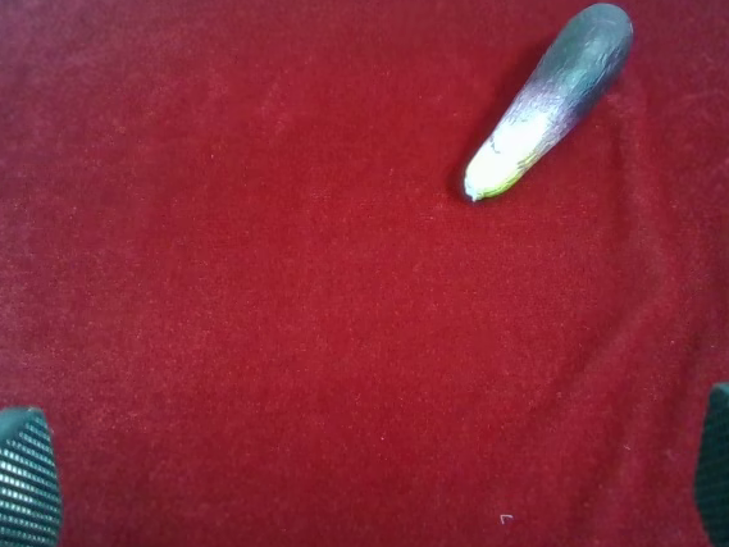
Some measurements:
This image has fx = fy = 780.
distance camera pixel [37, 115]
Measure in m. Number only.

0.500

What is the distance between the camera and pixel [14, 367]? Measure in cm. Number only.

40.3

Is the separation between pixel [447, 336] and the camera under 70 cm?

Yes

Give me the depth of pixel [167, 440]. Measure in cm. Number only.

37.8

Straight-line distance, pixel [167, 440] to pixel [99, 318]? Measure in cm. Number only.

8.2

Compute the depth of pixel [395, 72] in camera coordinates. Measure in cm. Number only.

50.9

